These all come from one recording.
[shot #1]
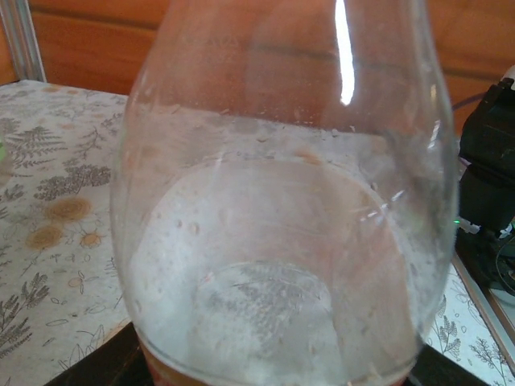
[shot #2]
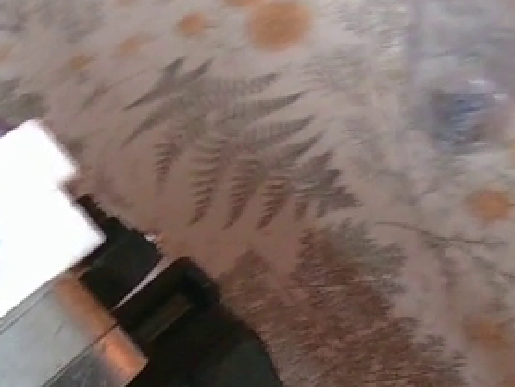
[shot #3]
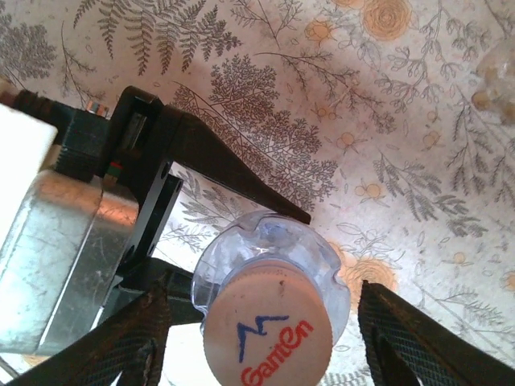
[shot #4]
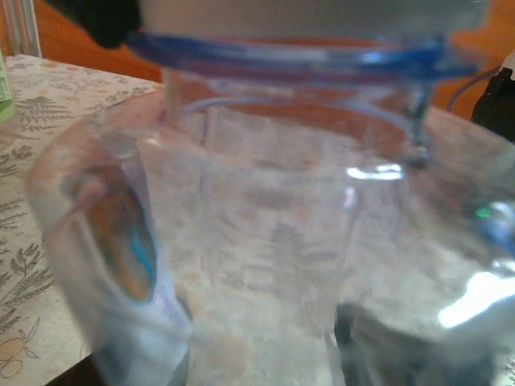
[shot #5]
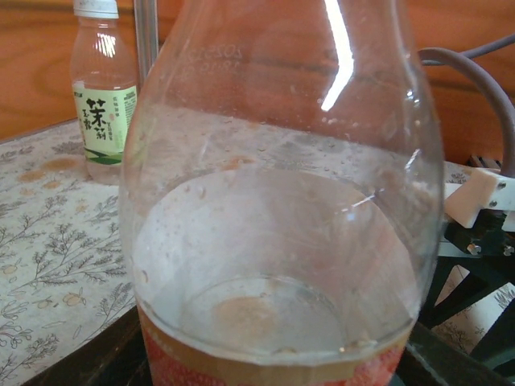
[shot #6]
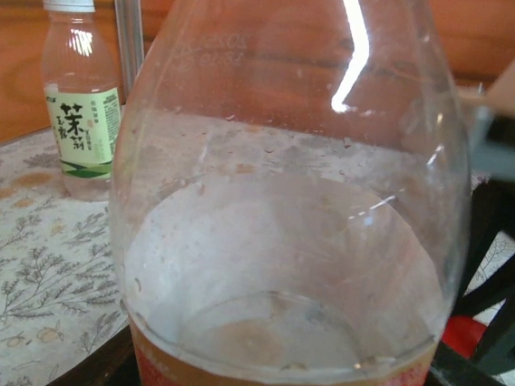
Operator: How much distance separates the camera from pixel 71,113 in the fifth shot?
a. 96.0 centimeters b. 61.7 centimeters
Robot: b
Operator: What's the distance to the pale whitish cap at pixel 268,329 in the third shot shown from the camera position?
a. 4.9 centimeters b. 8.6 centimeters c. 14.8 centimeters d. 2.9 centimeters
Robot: b
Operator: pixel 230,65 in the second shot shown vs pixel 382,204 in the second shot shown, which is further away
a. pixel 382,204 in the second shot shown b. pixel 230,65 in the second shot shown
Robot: b
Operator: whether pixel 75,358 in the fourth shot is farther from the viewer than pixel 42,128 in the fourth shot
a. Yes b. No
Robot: b
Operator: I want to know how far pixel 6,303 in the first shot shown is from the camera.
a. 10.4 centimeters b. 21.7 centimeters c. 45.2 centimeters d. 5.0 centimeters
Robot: b
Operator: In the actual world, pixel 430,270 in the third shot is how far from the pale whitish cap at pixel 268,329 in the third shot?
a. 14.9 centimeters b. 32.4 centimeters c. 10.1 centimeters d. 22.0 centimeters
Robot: d
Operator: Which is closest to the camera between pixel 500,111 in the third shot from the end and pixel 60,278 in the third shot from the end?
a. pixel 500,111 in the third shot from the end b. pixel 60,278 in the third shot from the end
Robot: b
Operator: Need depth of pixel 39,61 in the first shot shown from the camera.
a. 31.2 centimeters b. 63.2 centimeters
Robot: b
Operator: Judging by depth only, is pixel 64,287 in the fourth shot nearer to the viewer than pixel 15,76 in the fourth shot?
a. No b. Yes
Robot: b
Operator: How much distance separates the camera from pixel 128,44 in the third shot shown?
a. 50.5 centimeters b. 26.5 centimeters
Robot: b
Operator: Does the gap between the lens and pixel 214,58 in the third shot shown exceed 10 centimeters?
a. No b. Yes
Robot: b
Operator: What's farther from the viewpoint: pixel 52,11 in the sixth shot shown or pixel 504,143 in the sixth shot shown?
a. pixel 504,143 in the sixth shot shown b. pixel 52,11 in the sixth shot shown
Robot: b
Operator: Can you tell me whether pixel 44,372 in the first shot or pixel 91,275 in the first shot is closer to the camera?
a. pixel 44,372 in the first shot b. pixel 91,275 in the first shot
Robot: a
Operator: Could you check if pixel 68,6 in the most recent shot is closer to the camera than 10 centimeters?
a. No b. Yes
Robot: a
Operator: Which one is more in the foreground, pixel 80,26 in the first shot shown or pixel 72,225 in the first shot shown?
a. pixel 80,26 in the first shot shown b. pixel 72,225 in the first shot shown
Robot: b
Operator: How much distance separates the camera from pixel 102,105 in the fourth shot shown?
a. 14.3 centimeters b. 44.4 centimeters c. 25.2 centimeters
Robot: b
